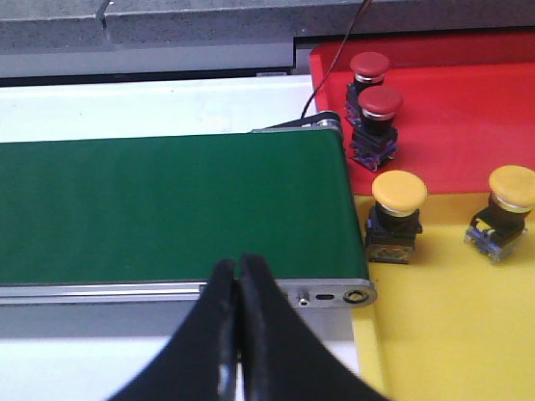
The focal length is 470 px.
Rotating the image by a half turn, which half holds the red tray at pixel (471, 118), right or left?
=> left
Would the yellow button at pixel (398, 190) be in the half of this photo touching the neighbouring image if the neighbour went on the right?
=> yes
